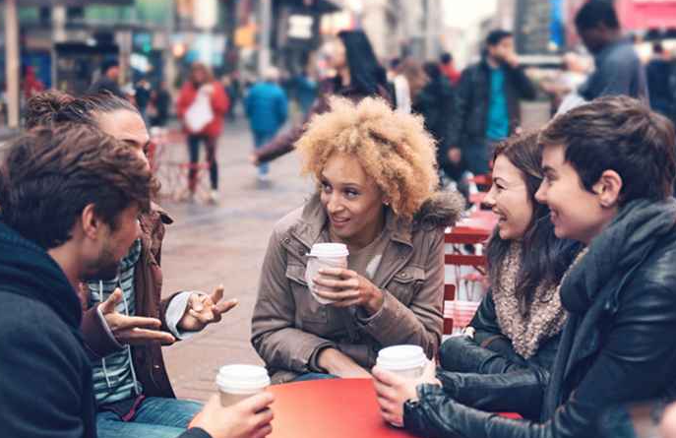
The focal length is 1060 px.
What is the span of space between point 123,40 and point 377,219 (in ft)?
82.2

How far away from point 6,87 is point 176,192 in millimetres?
13805

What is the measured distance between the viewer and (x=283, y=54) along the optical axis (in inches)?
2337

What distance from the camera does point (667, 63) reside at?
13.7m

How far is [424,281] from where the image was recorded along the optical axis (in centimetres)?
378

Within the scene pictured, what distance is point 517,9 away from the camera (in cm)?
2870

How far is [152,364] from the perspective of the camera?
3.44 meters

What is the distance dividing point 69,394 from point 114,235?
0.35 meters

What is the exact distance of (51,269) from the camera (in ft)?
6.92

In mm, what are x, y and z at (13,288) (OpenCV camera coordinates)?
(-635, 137, 2085)

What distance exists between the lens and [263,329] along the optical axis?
3.73m

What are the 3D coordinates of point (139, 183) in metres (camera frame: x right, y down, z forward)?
(-0.42, -0.08, 2.27)

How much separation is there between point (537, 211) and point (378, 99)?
713 mm

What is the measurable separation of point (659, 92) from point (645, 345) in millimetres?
11960

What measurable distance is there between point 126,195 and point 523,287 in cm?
157

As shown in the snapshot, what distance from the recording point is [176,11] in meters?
42.7

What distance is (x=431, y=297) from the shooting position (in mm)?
3791

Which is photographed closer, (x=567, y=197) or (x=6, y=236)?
(x=6, y=236)

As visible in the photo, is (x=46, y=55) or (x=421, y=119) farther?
(x=46, y=55)

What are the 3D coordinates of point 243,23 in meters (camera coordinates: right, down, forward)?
(-4.40, -9.12, 49.56)

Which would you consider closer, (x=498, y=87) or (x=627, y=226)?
(x=627, y=226)

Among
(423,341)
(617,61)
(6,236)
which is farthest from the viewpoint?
(617,61)

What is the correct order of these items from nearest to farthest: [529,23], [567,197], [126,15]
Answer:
[567,197], [529,23], [126,15]
